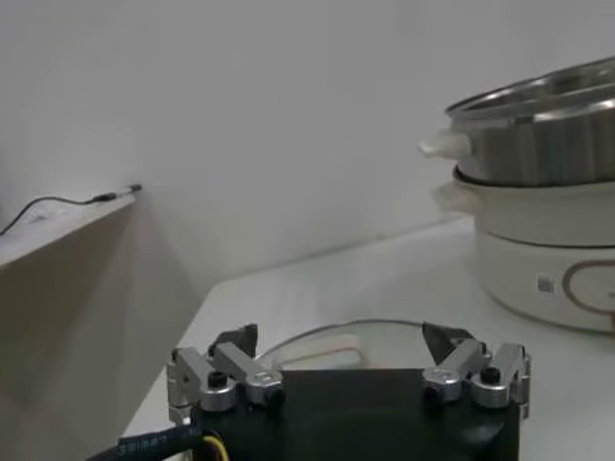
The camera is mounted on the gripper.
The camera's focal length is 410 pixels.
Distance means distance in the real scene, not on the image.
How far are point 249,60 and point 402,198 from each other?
Estimated: 14.1 inches.

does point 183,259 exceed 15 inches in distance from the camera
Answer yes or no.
yes

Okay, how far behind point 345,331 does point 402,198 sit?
Close to 10.0 inches.

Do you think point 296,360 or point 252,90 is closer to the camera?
Point 296,360, it seems.

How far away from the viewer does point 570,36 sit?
Approximately 25.9 inches.

